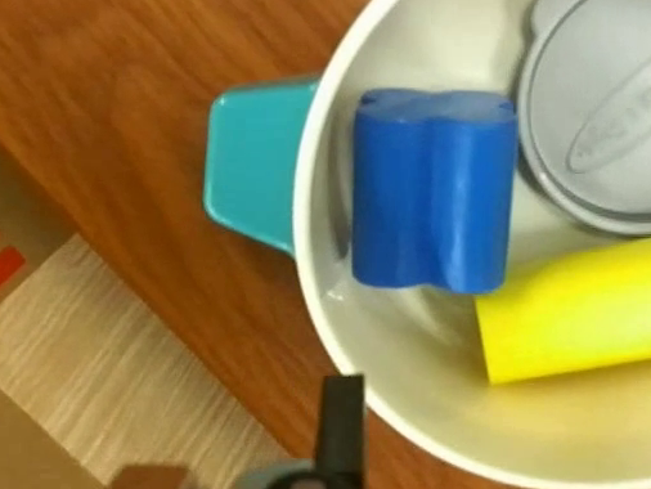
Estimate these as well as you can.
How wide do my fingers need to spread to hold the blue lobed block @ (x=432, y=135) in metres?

0.035

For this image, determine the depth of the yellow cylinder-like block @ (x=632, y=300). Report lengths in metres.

0.225

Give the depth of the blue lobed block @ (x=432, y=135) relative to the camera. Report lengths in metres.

0.202

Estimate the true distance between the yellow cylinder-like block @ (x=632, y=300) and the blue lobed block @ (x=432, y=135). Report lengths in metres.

0.064

